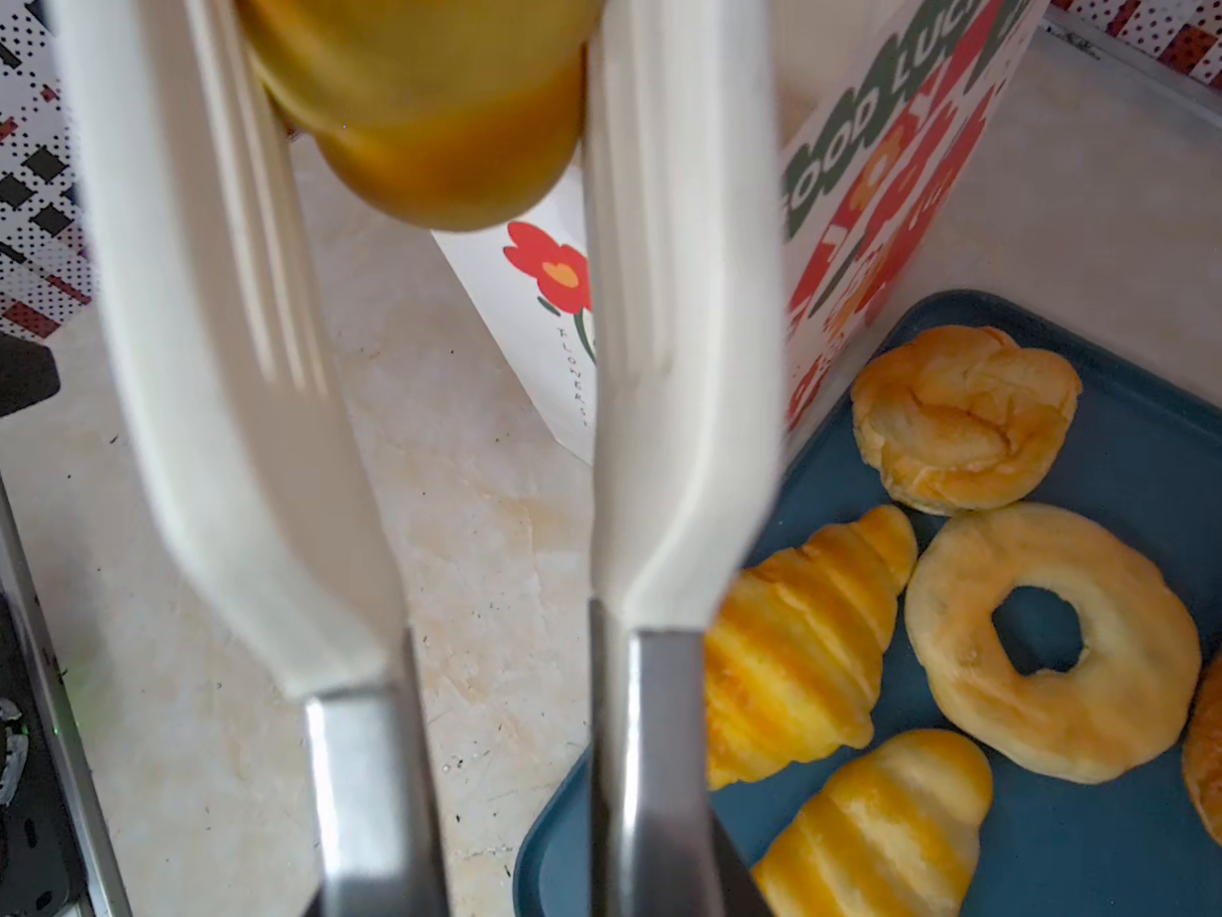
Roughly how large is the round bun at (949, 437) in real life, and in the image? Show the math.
True span: about 8.5 cm
Edges: (922, 509), (992, 328)
Apparent span = sqrt((992 - 922)^2 + (509 - 328)^2) = 194 px
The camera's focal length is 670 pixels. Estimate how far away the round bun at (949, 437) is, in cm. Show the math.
Depth = focal length * true span / apparent span = 670 * 8.5 / 194 = 29.4 cm
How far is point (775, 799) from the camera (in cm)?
30.7
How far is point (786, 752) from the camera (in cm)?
28.5
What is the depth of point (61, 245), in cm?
54.6
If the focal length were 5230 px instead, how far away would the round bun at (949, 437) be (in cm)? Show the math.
Depth = focal length * true span / apparent span = 5230 * 8.5 / 194 = 229.1 cm
